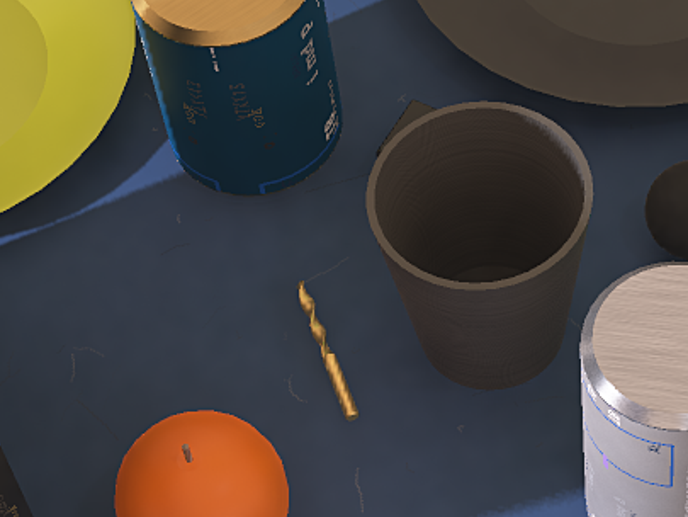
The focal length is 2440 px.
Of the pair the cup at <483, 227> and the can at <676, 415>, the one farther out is the cup.
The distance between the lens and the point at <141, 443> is 90.1 centimetres.
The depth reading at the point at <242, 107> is 96.2 centimetres.
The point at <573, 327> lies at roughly 97.0 centimetres from the camera.
